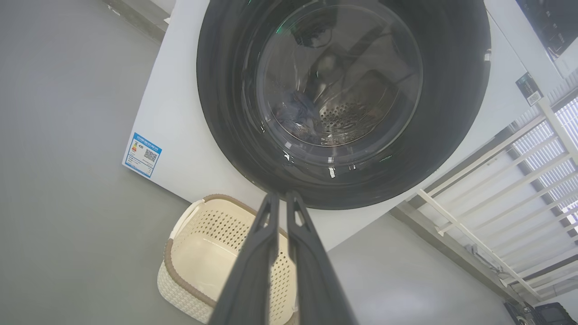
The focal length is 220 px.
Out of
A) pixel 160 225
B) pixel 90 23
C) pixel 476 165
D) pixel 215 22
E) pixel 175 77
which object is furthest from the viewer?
pixel 476 165

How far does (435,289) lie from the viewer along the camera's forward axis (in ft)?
3.57

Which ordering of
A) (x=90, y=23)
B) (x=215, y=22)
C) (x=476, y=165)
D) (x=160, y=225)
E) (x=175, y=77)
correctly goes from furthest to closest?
(x=476, y=165)
(x=90, y=23)
(x=160, y=225)
(x=175, y=77)
(x=215, y=22)

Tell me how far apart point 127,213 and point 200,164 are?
7.37 inches

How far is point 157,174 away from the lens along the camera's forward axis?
0.52 meters

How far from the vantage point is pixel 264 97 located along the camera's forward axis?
0.41 m

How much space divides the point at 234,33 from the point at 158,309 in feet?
1.60

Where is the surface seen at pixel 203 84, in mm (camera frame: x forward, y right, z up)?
(366, -141, 123)

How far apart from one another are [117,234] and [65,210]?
0.10 meters

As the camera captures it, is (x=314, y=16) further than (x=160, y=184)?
No

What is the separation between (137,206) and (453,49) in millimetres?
664

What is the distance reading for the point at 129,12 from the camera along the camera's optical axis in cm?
92.6

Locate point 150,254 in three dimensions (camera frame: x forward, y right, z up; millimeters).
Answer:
(439, -281, -197)

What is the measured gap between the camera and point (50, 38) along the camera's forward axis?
25.49 inches

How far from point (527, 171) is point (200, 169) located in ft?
5.46

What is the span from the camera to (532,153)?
3.627 ft

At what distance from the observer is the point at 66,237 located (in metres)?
0.37

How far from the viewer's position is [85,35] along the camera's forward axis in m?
0.76

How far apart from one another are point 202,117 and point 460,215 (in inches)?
63.83

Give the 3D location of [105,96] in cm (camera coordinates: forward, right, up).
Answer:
(64.2, -54.8, 18.5)

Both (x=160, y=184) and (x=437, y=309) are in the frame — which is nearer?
(x=160, y=184)

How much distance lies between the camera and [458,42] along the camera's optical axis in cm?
30.3

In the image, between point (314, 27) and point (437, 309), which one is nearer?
point (314, 27)
